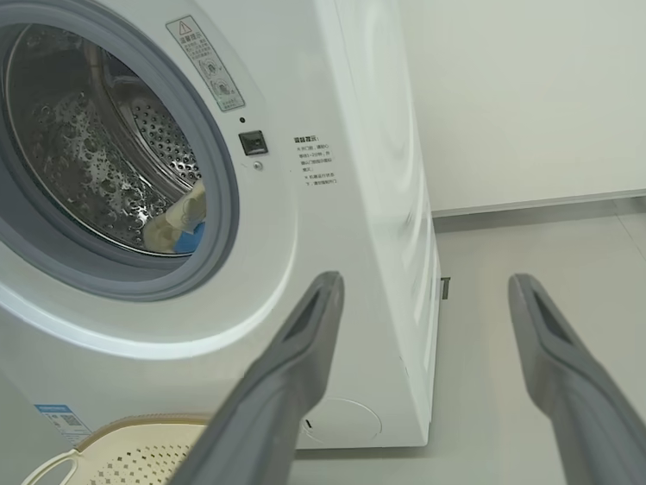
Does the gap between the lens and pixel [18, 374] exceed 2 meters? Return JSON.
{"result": false}
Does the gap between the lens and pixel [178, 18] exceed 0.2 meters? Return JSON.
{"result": true}
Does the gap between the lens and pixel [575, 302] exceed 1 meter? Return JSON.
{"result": false}
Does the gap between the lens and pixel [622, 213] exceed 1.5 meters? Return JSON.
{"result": false}
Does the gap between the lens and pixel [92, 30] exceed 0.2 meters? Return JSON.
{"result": true}
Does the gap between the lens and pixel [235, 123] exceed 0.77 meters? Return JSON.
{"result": false}
